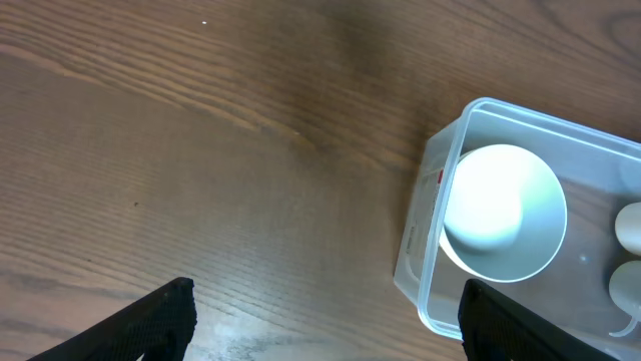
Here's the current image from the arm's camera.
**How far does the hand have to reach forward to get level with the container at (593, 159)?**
0.208 m along the approach axis.

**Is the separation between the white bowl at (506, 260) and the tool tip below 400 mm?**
yes

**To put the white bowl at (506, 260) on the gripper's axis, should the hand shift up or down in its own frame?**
The gripper should go down.

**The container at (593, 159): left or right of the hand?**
Going by the photo, right.

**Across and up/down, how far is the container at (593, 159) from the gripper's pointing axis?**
You'd move 0.252 m to the right and 0.042 m down.

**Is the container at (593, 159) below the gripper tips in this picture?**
No.

